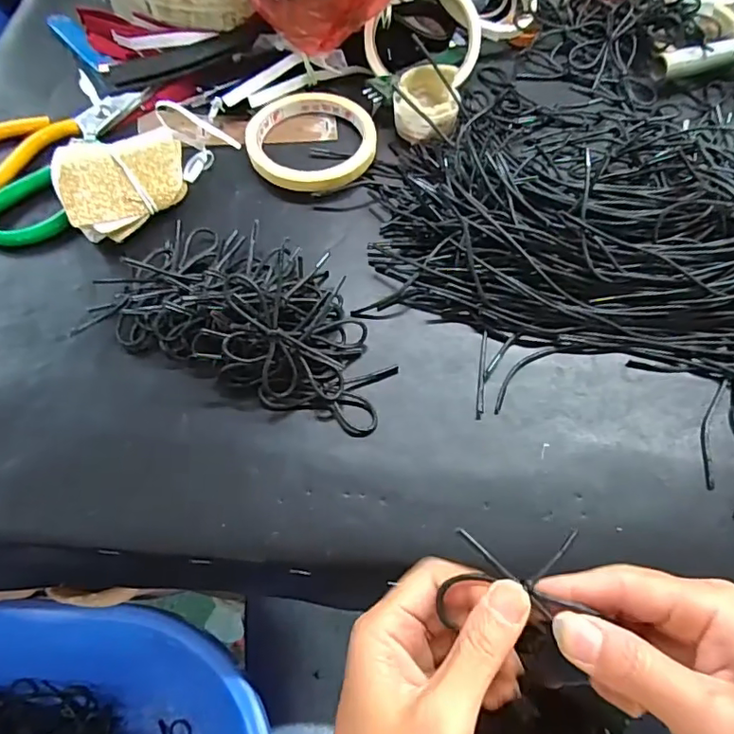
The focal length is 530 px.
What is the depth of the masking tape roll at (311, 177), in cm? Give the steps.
Endpoints: (244, 142), (378, 142)
Real span ≈ 9.9 cm
Span in pixels = 378 − 244 = 134 px
Depth = focal length × real span / span in pixels = 530 × 9.9 / 134 = 39.2 cm
